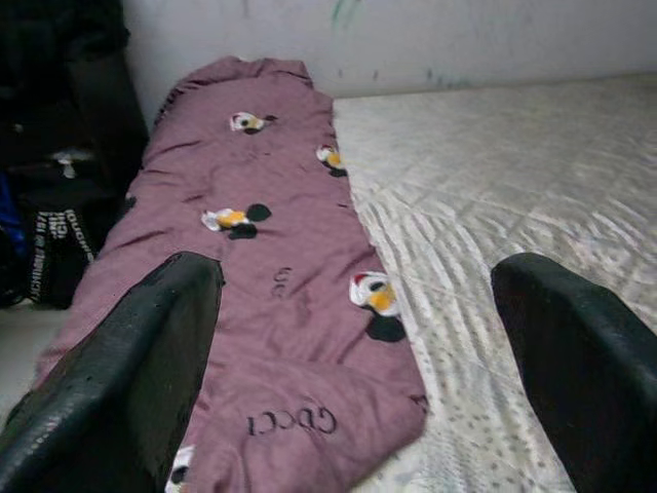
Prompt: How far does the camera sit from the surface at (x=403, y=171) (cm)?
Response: 99.2 cm.

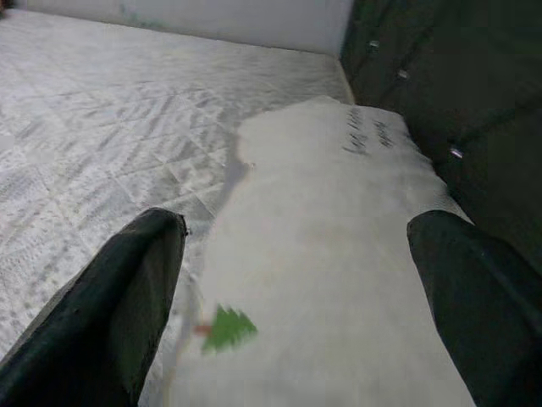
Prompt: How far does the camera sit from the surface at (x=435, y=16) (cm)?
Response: 57.0 cm.

